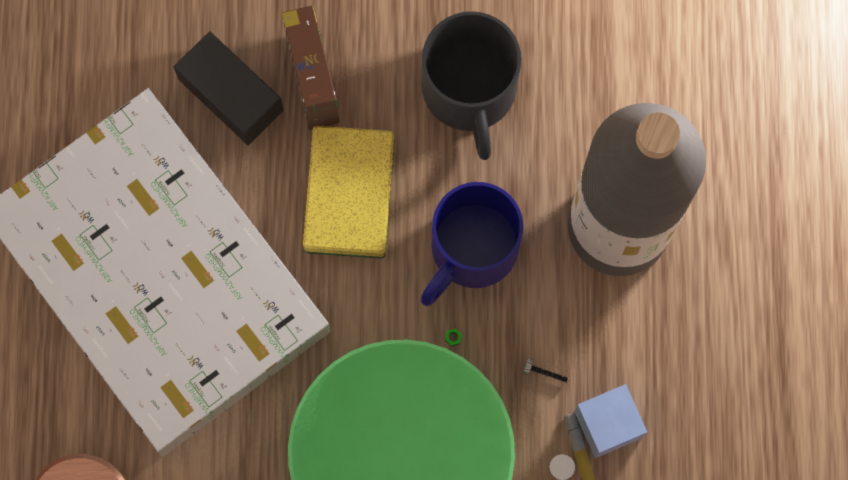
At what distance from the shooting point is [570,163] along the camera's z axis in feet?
6.121

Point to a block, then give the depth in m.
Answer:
(228, 88), 1.834 m

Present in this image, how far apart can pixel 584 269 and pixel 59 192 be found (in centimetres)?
44.7

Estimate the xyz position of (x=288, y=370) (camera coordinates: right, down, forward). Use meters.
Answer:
(-0.114, 0.110, 1.828)

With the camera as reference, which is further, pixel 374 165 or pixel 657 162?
pixel 374 165

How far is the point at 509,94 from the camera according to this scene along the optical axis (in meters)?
1.814

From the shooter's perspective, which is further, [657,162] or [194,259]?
[194,259]

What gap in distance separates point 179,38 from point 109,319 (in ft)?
0.860

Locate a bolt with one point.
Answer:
[543, 371]

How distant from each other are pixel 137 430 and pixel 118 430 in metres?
0.016

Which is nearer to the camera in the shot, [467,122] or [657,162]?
[657,162]

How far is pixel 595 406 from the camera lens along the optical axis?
1.779 m

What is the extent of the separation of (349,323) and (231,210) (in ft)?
0.454

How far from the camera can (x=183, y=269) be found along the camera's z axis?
1.805 meters

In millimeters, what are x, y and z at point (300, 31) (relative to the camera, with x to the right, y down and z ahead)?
(-103, -174, 1813)

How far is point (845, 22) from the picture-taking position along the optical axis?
6.210 feet

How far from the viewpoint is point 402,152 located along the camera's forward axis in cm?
186.7

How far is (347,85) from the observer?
73.99 inches

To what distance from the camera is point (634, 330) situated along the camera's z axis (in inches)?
72.28
